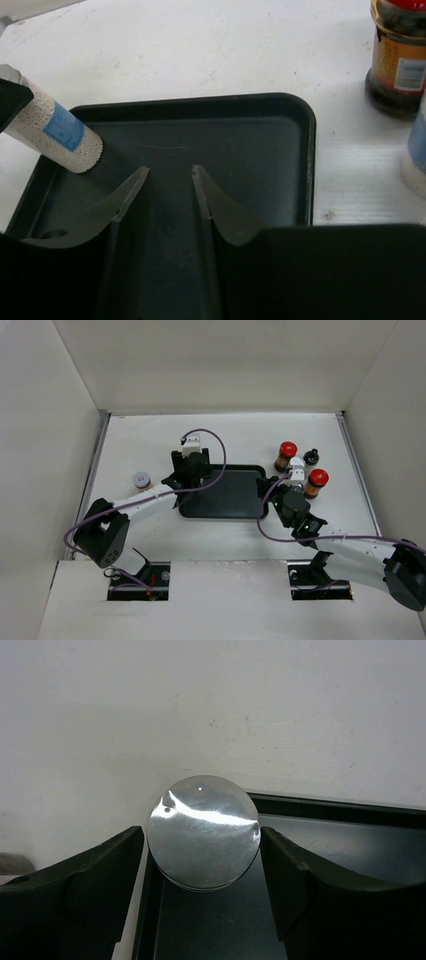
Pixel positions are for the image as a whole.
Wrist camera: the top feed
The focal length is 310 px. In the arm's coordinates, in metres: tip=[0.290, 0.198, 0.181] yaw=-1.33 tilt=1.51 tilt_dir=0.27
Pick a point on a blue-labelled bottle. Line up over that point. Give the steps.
Blue-labelled bottle: pixel (421, 146)
Where the gripper would land: (254, 253)
Gap right in the image ≈ 0.131 m
Gap up in the image ≈ 0.036 m
Image right, in the arm's axes = (cos(yaw), sin(yaw)) = (cos(-1.33), sin(-1.33)) = (0.238, -0.971)
Image up, in the arm's axes = (-sin(yaw), cos(yaw)) = (0.971, 0.238)
Move = gap right × image right + gap up × image up = 0.131 × (0.238, -0.971) + 0.036 × (0.971, 0.238) = (0.066, -0.119) m
New position = tip + move = (0.290, 0.198) + (0.066, -0.119) = (0.356, 0.079) m
Distance to move = √(0.066² + (-0.119)²) = 0.136 m
Lined up to begin with (within 0.02 m)? 0.136 ≥ 0.02, so no
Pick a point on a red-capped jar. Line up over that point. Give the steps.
Red-capped jar: pixel (401, 34)
Where the gripper would land: (254, 253)
Gap right in the image ≈ 0.138 m
Gap up in the image ≈ 0.096 m
Image right, in the arm's axes = (cos(yaw), sin(yaw)) = (cos(-1.33), sin(-1.33)) = (0.238, -0.971)
Image up, in the arm's axes = (-sin(yaw), cos(yaw)) = (0.971, 0.238)
Move = gap right × image right + gap up × image up = 0.138 × (0.238, -0.971) + 0.096 × (0.971, 0.238) = (0.126, -0.111) m
New position = tip + move = (0.290, 0.198) + (0.126, -0.111) = (0.416, 0.087) m
Distance to move = √(0.126² + (-0.111)²) = 0.168 m
Lined up to begin with (within 0.02 m)? 0.168 ≥ 0.02, so no
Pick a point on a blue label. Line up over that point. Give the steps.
Blue label: pixel (53, 126)
Where the gripper would land: (254, 253)
Gap right in the image ≈ -0.177 m
Gap up in the image ≈ 0.132 m
Image right, in the arm's axes = (cos(yaw), sin(yaw)) = (cos(-1.33), sin(-1.33)) = (0.238, -0.971)
Image up, in the arm's axes = (-sin(yaw), cos(yaw)) = (0.971, 0.238)
Move = gap right × image right + gap up × image up = -0.177 × (0.238, -0.971) + 0.132 × (0.971, 0.238) = (0.086, 0.203) m
New position = tip + move = (0.290, 0.198) + (0.086, 0.203) = (0.376, 0.401) m
Distance to move = √(0.086² + 0.203²) = 0.220 m
Lined up to begin with (within 0.02 m)? 0.220 ≥ 0.02, so no
